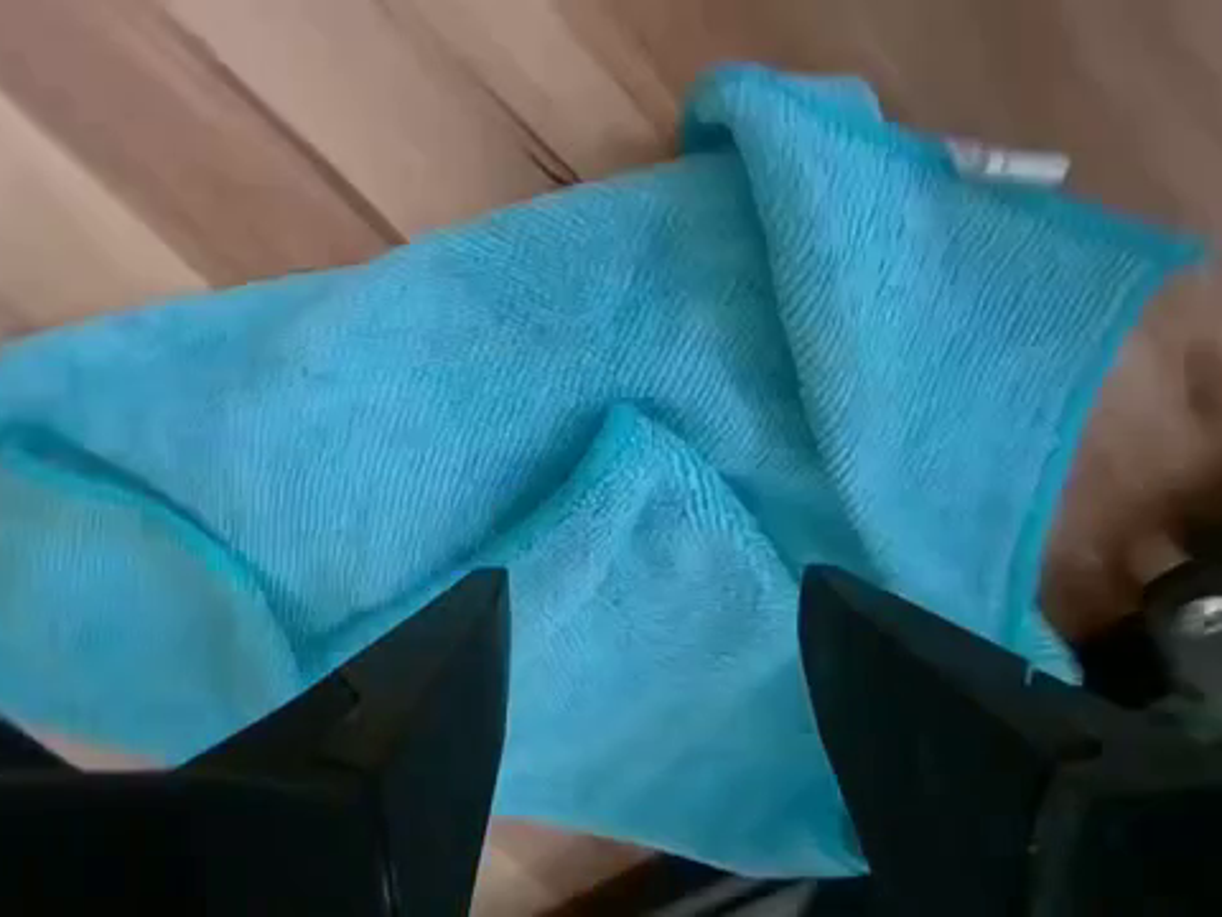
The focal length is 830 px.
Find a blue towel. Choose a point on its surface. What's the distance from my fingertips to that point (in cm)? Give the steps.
Where the fingertips would meet: pixel (668, 599), depth ≈ 10.9 cm
Blue towel: pixel (574, 459), depth ≈ 18.9 cm
Ahead = object depth - fingertip depth = 18.9 - 10.9 = 8.0 cm
Right of the fingertips ≈ -1.4 cm
Down from the fingertips ≈ -1.8 cm
Distance = √(ahead² + right² + down²) = √(8.0² + (-1.4)² + (-1.8)²) = 8.3 cm
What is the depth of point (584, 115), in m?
0.169
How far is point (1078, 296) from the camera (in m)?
0.162
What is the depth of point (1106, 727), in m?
0.064
